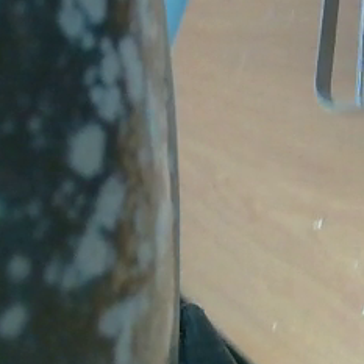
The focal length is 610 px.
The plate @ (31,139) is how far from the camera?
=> The camera is 2.1 inches from the plate @ (31,139).
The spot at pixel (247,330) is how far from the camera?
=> The camera is 22.5 inches from the spot at pixel (247,330).
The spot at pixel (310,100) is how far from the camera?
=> The camera is 22.1 inches from the spot at pixel (310,100).
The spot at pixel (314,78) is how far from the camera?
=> The camera is 22.2 inches from the spot at pixel (314,78).
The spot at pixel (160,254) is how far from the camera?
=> The camera is 2.8 inches from the spot at pixel (160,254).
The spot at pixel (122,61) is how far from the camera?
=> The camera is 2.5 inches from the spot at pixel (122,61).
